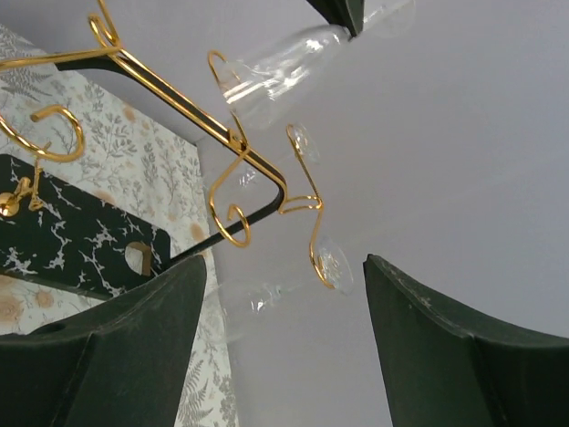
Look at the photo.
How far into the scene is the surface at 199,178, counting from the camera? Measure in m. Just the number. 0.801
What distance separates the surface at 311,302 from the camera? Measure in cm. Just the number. 60.8
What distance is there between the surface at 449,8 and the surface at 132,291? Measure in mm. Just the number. 736
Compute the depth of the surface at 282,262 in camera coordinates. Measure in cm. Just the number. 65.8
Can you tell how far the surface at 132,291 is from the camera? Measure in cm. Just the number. 10.2
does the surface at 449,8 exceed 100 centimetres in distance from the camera no
